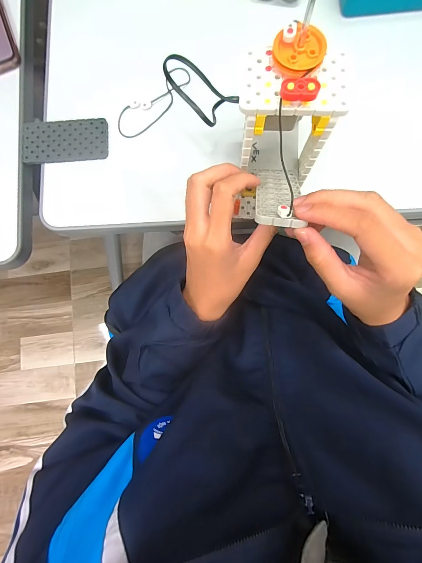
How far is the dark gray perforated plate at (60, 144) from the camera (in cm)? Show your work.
Edges: (22, 143), (108, 139)
Actual size: about 10.2 cm
Size in the image = sqrt((108 - 22)^2 + (143 - 139)^2) = 86 px
Focal length: about 300 px
Depth = focal length * actual size / size in the image = 300 * 10.2 / 86 = 35.6 cm
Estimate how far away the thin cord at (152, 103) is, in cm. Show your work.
Edges: (182, 67), (122, 136)
Actual size: about 11.0 cm
Size in the image = sqrt((182 - 122)^2 + (136 - 67)^2) = 91 px
Depth = focal length * actual size / size in the image = 300 * 11.0 / 91 = 36.3 cm
